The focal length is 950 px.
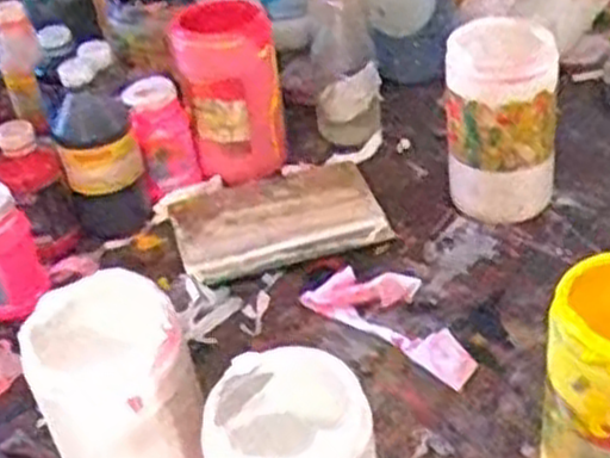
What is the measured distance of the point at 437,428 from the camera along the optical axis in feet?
2.224

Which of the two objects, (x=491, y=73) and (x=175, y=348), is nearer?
(x=175, y=348)

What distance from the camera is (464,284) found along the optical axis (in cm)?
79.8

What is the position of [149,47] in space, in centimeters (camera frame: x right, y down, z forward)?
(-15.5, -18.1, 94.8)

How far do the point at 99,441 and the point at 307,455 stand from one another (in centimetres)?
14.1

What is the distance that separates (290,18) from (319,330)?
1.560 ft

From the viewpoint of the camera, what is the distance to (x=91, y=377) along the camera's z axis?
1.799 ft

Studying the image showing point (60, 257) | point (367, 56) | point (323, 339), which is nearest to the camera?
point (323, 339)

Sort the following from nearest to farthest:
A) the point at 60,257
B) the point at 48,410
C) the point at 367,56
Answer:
the point at 48,410 < the point at 60,257 < the point at 367,56

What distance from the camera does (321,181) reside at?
0.918 metres

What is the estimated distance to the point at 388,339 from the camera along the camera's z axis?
0.744 m

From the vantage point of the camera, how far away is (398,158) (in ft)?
3.119

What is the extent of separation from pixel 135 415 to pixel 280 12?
0.662 metres

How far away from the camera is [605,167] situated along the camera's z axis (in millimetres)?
905

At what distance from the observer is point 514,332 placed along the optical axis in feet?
2.427

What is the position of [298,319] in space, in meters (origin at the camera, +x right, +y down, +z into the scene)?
(-0.005, 0.074, 0.783)

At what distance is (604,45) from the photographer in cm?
106.2

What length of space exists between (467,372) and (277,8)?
54.7 centimetres

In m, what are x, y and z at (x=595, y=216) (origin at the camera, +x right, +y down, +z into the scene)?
(0.263, -0.011, 0.851)

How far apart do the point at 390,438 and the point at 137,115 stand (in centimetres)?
38.5

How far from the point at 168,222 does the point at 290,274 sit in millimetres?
140

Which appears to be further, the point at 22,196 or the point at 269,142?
the point at 269,142

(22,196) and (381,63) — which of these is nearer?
(22,196)
